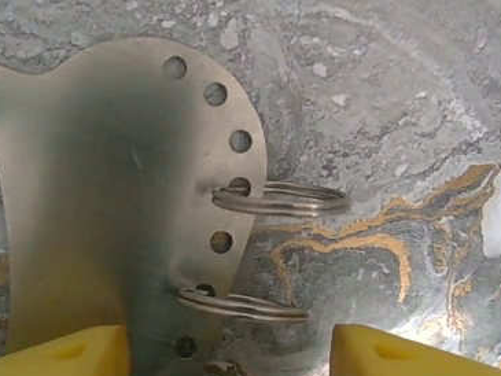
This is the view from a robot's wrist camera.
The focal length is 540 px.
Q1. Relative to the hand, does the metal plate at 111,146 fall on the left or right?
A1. left

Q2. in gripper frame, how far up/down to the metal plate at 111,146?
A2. up: 3.2 cm

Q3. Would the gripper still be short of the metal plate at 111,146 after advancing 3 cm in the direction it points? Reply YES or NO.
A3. NO

